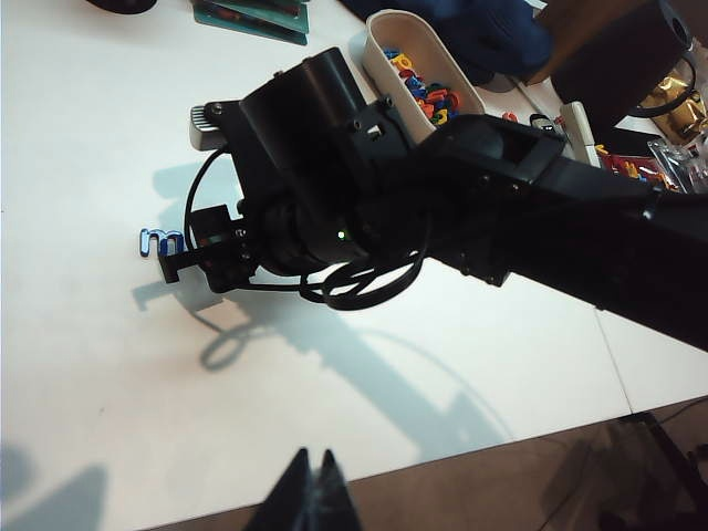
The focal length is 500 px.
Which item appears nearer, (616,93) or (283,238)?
(283,238)

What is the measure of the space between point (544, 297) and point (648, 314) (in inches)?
16.93

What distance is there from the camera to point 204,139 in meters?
0.356

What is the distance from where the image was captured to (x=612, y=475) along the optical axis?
60.61 inches

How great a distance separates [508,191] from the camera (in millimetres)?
216

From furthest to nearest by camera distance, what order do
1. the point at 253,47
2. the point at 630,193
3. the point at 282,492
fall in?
1. the point at 253,47
2. the point at 630,193
3. the point at 282,492

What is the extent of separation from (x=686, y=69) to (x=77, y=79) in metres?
0.968

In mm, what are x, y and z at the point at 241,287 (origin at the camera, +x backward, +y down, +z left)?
(-365, 15, 89)

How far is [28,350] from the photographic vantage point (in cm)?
35.0

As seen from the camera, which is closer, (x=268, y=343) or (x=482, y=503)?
(x=268, y=343)

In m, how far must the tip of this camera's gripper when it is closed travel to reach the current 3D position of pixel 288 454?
0.333

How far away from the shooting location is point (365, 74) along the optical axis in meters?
0.631

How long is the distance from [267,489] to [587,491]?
4.565 feet

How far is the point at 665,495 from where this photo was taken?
5.282ft

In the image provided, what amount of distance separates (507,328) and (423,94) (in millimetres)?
312

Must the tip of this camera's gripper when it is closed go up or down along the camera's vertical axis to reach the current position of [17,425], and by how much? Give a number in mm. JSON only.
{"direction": "down", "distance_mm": 66}

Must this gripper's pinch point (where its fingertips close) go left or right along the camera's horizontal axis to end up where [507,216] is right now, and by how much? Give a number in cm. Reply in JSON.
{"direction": "right", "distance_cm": 7.1}

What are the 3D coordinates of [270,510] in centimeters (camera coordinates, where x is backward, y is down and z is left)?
(-7.9, 3.8, 1.5)

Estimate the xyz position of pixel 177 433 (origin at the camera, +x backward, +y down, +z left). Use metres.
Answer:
(-0.373, 0.123, 0.137)

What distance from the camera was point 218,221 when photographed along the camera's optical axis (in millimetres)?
357

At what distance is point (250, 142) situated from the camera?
0.344 m

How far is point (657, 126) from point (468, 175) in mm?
935

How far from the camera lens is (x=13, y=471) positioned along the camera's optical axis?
0.320 metres

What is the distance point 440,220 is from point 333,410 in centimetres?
26.2

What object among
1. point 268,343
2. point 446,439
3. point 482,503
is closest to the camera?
point 268,343

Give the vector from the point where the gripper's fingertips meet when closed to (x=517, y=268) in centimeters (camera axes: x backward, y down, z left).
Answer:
(-13.0, -3.7, -7.8)

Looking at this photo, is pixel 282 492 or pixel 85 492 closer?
pixel 282 492
